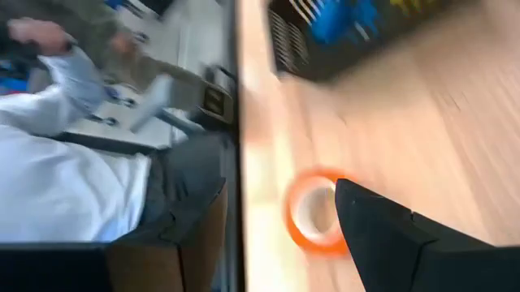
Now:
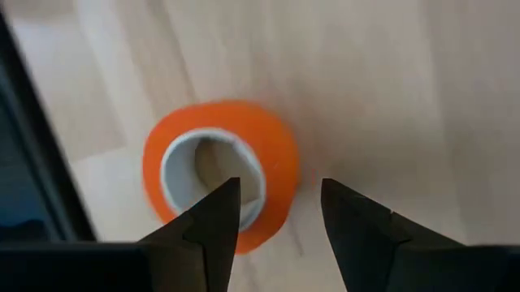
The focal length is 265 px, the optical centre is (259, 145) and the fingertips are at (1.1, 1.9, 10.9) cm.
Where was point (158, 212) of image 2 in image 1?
[289, 232]
